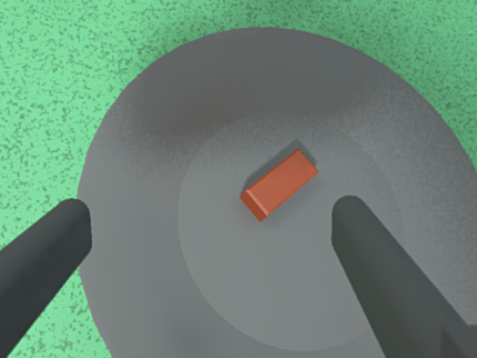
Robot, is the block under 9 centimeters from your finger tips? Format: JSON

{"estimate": false}

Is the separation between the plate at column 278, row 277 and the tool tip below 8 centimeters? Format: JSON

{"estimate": false}

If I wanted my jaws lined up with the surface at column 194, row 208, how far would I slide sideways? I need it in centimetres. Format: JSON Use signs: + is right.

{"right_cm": -1.7}

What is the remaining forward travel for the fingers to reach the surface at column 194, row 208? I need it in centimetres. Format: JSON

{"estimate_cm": 11.2}

